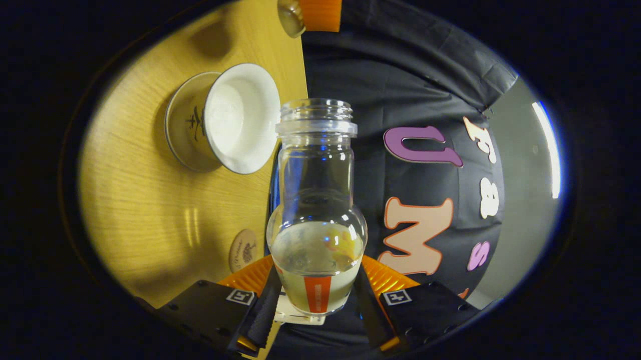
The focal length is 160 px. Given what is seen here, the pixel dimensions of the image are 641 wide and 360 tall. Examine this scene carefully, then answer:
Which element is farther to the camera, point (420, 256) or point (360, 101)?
point (360, 101)

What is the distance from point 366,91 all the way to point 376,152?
40.4cm

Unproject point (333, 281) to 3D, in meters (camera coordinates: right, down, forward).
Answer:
(0.007, 0.065, 0.078)

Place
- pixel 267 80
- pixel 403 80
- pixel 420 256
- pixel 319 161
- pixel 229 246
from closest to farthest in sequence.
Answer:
1. pixel 319 161
2. pixel 267 80
3. pixel 229 246
4. pixel 420 256
5. pixel 403 80

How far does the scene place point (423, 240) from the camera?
469 mm

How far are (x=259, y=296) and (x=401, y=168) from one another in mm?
596

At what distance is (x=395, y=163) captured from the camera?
0.55m

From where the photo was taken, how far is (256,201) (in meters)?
0.28

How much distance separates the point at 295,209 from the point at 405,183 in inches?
21.98

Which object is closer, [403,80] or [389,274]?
[389,274]

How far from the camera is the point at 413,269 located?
44.1 centimetres

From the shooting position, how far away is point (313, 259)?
0.245 feet

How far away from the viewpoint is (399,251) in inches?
18.52

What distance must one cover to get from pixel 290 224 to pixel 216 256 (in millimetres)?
169

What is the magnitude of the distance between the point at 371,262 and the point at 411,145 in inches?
23.65

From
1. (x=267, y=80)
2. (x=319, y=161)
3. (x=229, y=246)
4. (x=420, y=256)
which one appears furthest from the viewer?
(x=420, y=256)

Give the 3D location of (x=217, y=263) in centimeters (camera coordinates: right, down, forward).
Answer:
(-14.1, 12.2, 15.6)

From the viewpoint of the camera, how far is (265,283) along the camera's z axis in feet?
0.27

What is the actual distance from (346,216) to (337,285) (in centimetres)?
5.3

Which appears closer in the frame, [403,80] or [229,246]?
[229,246]

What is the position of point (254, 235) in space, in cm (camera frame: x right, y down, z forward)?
(-12.7, 10.9, 26.8)

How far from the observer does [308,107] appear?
0.215 feet

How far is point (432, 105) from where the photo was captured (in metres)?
0.62
